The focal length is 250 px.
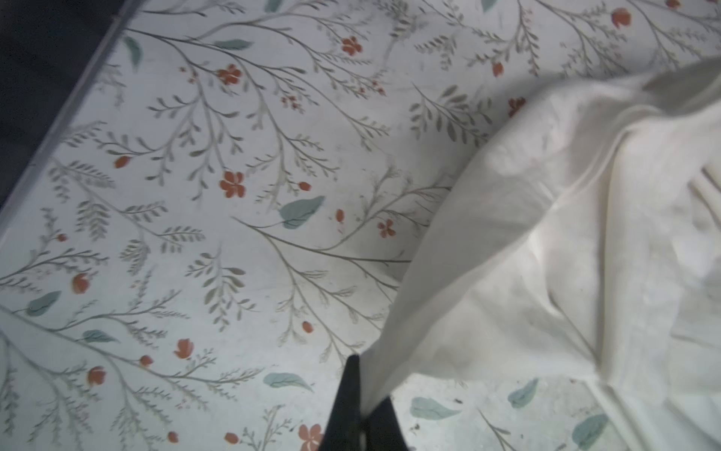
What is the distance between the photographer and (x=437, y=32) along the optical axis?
0.611 ft

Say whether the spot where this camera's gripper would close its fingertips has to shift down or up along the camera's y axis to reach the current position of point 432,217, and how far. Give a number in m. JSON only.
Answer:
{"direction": "up", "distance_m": 0.056}

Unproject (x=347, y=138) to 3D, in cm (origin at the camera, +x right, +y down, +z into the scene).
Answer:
(-0.9, -5.8, 17.8)

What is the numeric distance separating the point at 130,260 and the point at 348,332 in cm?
15.3

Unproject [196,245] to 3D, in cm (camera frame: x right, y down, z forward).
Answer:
(-11.1, 1.2, 17.0)

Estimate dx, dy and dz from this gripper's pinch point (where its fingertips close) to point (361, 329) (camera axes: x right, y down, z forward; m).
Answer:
(0.001, 0.012, 0.071)

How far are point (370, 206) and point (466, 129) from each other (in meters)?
0.085

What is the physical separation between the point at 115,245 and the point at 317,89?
6.73 inches

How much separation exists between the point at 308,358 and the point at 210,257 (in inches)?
3.57

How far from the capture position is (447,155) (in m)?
0.176

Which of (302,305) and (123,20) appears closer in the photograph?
(302,305)

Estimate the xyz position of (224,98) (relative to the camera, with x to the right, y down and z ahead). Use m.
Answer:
(-0.098, -0.085, 0.181)

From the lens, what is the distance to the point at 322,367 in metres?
0.162

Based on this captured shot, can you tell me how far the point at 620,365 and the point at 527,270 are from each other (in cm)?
7.4

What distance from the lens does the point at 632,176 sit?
0.534ft

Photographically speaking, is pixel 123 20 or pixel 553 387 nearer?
pixel 553 387

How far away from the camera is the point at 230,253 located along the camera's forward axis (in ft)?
0.556

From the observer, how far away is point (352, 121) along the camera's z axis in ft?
0.588

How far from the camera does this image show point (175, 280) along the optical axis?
0.168 m

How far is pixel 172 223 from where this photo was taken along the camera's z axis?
172 mm

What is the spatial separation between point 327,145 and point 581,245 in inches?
7.07

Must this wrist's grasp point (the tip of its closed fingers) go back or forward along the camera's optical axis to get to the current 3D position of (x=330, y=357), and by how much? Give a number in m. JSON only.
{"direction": "forward", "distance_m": 0.069}

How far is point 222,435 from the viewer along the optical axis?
158 millimetres

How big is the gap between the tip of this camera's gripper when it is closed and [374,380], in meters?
0.017
